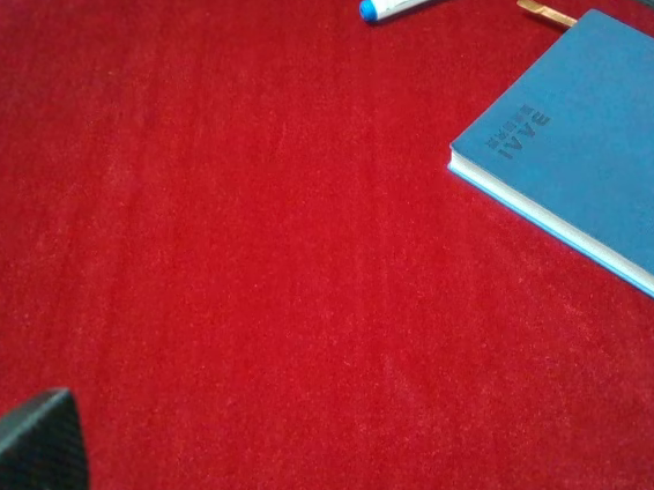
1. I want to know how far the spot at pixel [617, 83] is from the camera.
The spot at pixel [617, 83] sits about 418 mm away.
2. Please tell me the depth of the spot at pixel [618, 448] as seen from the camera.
It's 108 mm away.
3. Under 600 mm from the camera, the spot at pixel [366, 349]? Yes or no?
yes
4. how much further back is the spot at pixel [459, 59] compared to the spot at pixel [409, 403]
Around 118 mm deeper.
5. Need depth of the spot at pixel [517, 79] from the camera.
It's about 449 mm away.
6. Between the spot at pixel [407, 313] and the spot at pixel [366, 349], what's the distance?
30 mm or so.
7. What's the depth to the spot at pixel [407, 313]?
It's about 370 mm away.
